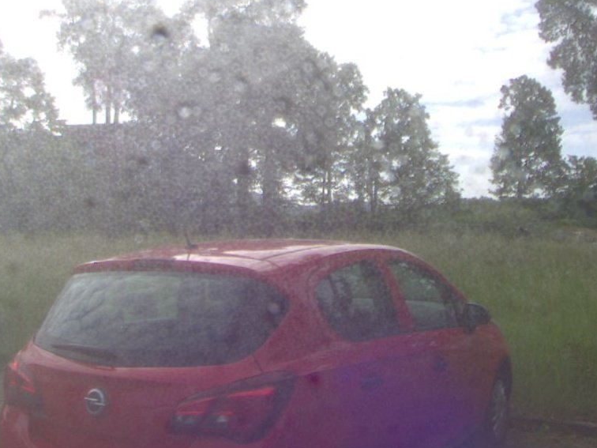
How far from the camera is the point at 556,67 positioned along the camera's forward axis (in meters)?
45.7

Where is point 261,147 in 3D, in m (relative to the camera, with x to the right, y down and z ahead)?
(-3.23, -6.36, 66.70)

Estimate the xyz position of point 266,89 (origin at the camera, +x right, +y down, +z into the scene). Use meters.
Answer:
(-2.36, -9.05, 54.53)

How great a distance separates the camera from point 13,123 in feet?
244

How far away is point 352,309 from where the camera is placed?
3.61m

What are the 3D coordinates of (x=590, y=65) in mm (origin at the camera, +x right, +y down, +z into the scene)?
(16669, -8764, 45835)

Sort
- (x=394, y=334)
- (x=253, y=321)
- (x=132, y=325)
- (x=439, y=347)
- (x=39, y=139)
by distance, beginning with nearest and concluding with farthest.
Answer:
(x=253, y=321), (x=132, y=325), (x=394, y=334), (x=439, y=347), (x=39, y=139)

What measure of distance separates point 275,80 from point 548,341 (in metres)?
53.6

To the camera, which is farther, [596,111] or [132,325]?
[596,111]

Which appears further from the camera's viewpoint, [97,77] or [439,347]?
[97,77]

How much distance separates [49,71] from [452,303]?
7487cm

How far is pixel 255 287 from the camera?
3164 millimetres

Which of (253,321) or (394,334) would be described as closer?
(253,321)

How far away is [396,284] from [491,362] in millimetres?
1293

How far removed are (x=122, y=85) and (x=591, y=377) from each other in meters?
46.3

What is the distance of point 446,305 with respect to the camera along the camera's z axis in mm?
4796

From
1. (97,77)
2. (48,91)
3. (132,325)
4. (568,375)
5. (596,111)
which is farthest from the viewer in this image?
(48,91)

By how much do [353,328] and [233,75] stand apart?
57461mm

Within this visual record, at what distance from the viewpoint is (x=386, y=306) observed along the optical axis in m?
4.15

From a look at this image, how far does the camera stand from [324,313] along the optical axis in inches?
134

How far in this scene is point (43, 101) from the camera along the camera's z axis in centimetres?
6949

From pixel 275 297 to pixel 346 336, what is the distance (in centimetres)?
48

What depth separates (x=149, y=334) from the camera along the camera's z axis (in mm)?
3508
